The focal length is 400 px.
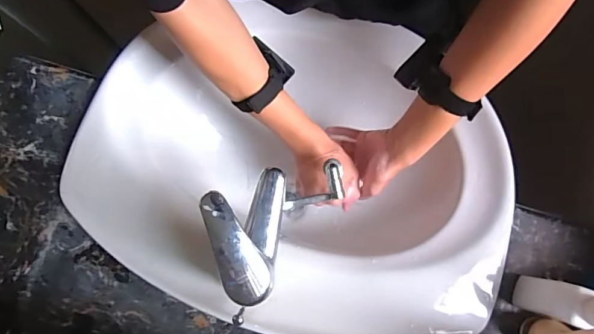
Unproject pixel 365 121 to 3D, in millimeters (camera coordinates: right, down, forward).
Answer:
(106, -70, 621)

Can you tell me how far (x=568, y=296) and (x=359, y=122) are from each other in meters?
0.342

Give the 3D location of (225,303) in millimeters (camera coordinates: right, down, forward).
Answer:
(-84, 160, 470)

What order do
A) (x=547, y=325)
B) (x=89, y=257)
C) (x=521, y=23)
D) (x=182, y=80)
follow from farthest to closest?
(x=182, y=80) > (x=89, y=257) > (x=547, y=325) > (x=521, y=23)

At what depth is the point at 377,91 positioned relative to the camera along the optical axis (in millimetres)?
607

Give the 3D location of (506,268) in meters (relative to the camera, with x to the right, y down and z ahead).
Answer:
(0.262, 0.128, 0.507)

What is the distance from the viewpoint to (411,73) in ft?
1.608

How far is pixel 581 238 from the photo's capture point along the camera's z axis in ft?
1.724

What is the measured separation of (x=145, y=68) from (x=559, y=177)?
63.7cm

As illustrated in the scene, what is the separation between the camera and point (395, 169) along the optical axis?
0.513 metres

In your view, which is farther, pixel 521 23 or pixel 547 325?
pixel 547 325

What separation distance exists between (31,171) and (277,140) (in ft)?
1.185

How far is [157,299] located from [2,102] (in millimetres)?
355

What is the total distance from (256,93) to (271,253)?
0.182 m

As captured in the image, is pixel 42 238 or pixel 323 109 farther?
pixel 323 109

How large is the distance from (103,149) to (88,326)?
8.81 inches

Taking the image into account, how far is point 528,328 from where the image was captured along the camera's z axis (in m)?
0.484

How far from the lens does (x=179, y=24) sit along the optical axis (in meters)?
0.390

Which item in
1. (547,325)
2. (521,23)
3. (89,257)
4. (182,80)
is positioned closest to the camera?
(521,23)

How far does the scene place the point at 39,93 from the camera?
565 mm

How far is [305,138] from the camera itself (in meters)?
0.528

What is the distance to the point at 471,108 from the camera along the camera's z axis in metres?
0.445

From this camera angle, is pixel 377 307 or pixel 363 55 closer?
pixel 377 307
